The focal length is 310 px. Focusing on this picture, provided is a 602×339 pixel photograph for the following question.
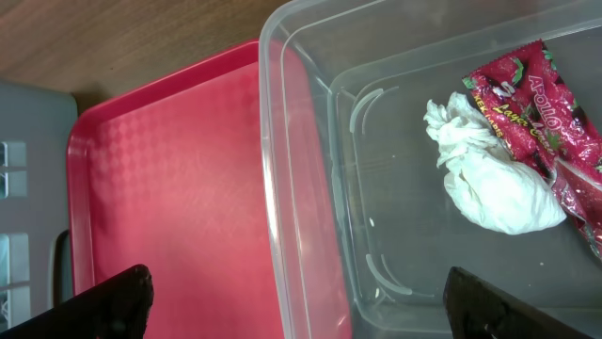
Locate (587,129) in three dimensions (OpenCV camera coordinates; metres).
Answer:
(0.159, -0.022, 0.166)

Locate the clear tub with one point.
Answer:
(273, 188)

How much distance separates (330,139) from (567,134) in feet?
0.464

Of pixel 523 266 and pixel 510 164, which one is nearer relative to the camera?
pixel 510 164

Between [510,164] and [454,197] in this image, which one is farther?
[454,197]

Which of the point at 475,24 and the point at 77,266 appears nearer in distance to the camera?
the point at 475,24

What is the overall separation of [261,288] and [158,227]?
0.124 meters

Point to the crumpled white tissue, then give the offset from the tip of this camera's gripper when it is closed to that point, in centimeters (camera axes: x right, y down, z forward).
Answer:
[494, 184], offset (10.3, -2.7, 6.4)

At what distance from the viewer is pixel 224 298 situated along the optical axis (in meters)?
0.265

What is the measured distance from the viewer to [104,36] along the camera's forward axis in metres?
0.359

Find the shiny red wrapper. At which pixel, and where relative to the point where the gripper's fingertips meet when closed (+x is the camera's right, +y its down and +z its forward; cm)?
(545,122), offset (14.2, -6.1, 7.9)

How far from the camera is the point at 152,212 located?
0.304 metres

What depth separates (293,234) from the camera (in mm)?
147

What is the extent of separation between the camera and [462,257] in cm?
19.8

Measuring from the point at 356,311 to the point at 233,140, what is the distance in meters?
0.170

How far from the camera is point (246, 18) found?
28.2cm

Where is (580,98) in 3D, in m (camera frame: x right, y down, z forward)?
(0.167, -0.041, 0.178)

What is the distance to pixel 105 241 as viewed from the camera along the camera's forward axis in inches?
12.88

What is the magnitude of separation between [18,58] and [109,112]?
0.771 ft

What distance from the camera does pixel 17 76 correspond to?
0.426 metres
